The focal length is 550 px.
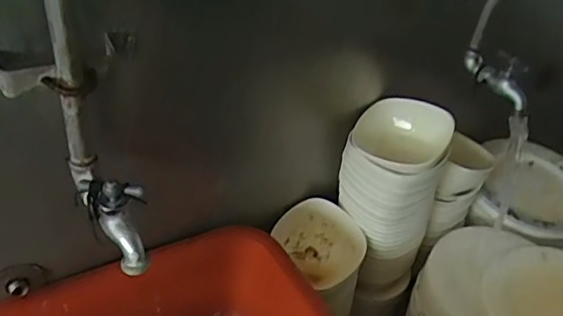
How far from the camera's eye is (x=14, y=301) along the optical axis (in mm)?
631

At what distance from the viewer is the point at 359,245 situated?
84.1 centimetres

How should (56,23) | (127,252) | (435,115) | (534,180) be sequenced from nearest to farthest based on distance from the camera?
(56,23) < (127,252) < (435,115) < (534,180)

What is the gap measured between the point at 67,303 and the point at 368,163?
414 mm

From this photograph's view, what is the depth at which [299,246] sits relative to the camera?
870 mm

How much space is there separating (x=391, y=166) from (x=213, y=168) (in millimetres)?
262

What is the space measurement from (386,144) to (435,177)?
0.089m

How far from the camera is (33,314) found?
0.641 m

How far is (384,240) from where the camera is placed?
32.31 inches

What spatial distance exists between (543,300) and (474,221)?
19.6 centimetres

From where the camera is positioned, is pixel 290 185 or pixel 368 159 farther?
pixel 290 185

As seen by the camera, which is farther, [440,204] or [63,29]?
[440,204]

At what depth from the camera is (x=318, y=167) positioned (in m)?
0.872

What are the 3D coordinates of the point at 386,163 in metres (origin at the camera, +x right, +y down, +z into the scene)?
(0.137, 0.007, 0.726)

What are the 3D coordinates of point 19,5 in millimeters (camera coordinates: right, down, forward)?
(-231, -135, 489)

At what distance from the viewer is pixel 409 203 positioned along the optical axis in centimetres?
76.5

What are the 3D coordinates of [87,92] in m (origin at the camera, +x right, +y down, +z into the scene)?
(-0.170, -0.057, 0.487)

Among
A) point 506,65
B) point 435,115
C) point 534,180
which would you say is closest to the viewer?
point 506,65

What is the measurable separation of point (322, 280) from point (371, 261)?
84mm

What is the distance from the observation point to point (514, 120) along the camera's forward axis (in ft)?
2.427

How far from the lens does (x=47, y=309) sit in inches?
25.43

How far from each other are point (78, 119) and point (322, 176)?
46.6cm

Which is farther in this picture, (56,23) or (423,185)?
(423,185)
